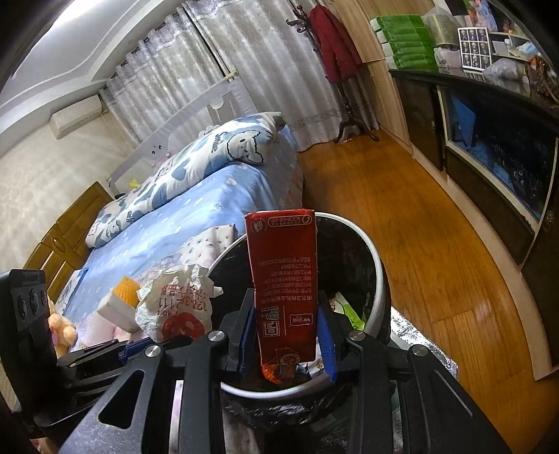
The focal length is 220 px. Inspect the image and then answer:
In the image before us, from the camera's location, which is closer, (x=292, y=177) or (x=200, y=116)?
(x=292, y=177)

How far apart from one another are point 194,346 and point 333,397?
4.08 inches

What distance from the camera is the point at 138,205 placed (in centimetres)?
115.2

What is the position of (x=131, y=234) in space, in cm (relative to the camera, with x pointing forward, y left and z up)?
(102.0, 88.7, 3.0)

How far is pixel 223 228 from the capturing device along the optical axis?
0.407 metres

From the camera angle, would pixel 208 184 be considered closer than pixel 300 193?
Yes

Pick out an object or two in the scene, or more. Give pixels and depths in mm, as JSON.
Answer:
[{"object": "wrapper", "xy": [175, 307], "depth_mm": 134}]

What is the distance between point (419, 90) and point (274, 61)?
149.2 centimetres

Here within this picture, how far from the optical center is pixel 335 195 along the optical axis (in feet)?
4.400

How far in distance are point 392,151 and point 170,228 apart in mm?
1596

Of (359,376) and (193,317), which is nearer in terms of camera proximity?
(359,376)

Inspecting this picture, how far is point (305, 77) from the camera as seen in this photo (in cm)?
163.3

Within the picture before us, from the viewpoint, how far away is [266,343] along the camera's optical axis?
4.09 inches

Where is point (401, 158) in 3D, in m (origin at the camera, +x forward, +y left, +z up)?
(1.313, -0.847, 0.594)

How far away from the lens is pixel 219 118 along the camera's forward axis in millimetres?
1374

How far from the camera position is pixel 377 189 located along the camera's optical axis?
1.193m

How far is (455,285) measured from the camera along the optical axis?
592 millimetres

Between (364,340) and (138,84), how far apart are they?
3001 mm
